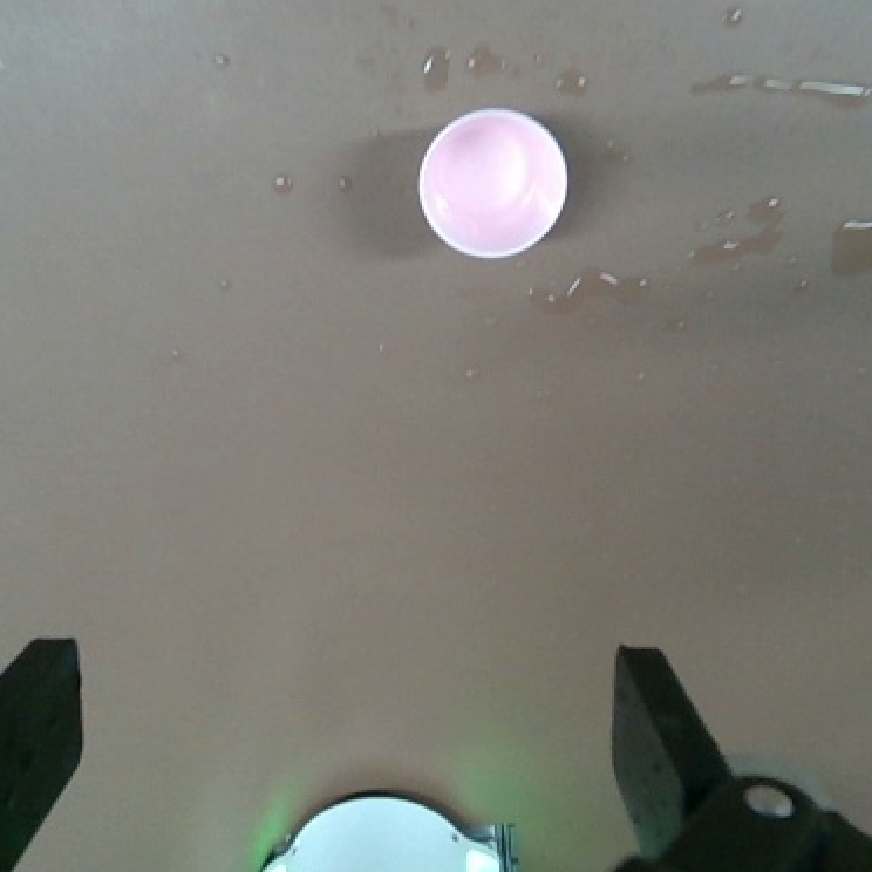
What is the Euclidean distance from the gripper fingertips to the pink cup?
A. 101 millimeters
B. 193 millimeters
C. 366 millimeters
C
